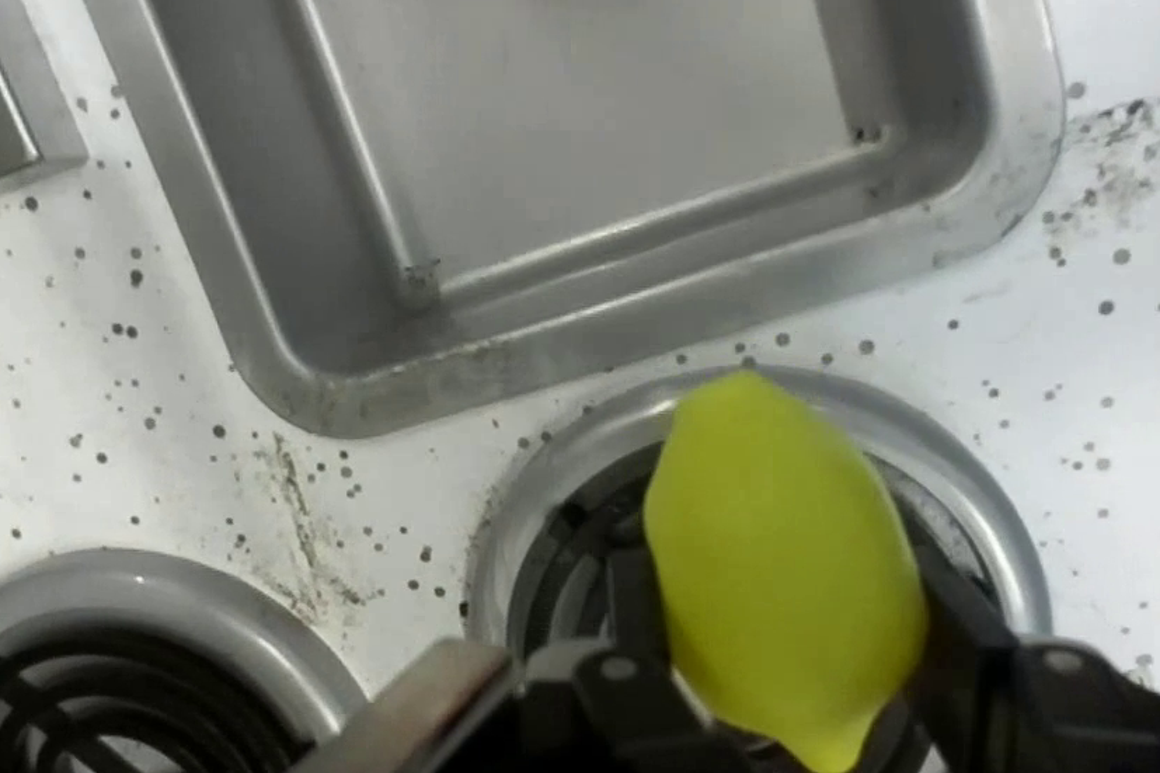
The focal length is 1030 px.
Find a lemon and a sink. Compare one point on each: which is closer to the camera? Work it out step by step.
Lemon: pixel (779, 542), depth ≈ 13.8 cm
Sink: pixel (558, 354), depth ≈ 23.0 cm
Compare the depths: 13.8 < 23.0
Closer: lemon
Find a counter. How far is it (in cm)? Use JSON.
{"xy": [1135, 459], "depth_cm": 22.7}
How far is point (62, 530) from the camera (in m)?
0.274
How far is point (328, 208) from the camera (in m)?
0.264
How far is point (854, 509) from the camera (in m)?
0.141
